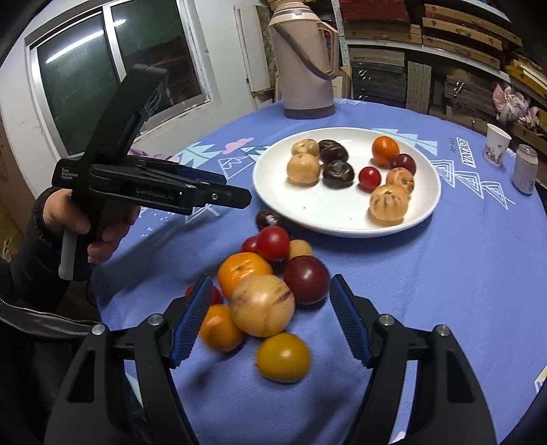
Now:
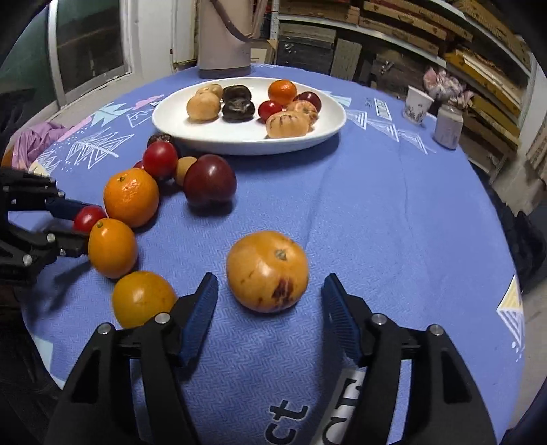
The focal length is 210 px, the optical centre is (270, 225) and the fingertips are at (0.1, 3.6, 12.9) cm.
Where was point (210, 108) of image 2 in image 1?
[311, 173]
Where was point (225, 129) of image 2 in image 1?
[328, 200]
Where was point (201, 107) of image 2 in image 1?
[302, 174]
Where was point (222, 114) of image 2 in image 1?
[322, 177]
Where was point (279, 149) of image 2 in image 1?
[382, 233]
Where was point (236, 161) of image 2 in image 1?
[341, 241]
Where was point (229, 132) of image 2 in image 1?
[332, 206]
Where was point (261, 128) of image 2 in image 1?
[362, 198]
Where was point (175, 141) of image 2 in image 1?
[284, 221]
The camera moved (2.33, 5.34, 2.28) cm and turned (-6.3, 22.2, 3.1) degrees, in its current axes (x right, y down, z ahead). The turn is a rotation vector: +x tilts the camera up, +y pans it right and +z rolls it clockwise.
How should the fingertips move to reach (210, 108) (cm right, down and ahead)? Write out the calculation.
In image 1: (311, 173)
Lens distortion: too large to triangulate
Depth ≈ 22.9 cm
Right of the camera ≈ -7.5 cm
Down from the camera ≈ -14.8 cm
Offset = (right, down, depth) − fingertips = (-7.5, -14.8, 22.9) − (0.1, 3.6, 12.9) = (-7.6, -18.4, 10.0) cm
Would closing now pinch that exact spot? no
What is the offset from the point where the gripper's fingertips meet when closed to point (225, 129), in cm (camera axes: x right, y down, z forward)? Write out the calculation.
In image 1: (328, 200)
Lens distortion: too large to triangulate
Depth ≈ 23.1 cm
Right of the camera ≈ -5.4 cm
Down from the camera ≈ -11.5 cm
Offset = (right, down, depth) − fingertips = (-5.4, -11.5, 23.1) − (0.1, 3.6, 12.9) = (-5.5, -15.1, 10.2) cm
Would closing now pinch that exact spot? no
